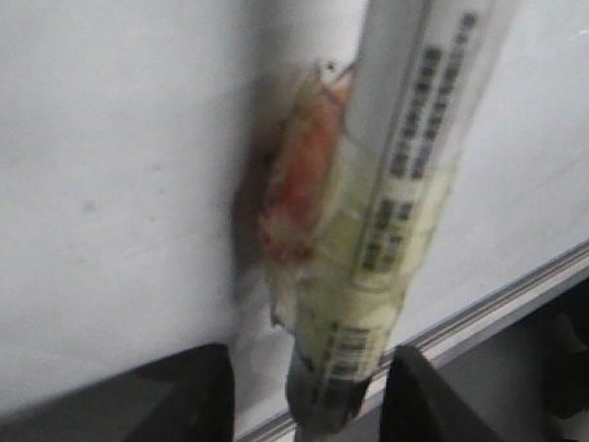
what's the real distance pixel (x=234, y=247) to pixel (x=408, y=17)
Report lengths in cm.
Approximately 5.5 centimetres
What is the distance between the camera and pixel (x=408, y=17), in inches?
Approximately 2.5 inches
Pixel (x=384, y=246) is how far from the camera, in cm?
Approximately 8.2 centimetres
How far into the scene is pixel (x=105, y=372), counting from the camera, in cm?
Approximately 10.8 centimetres
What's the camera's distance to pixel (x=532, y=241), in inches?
Approximately 7.7 inches
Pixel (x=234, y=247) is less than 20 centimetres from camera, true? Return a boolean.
True
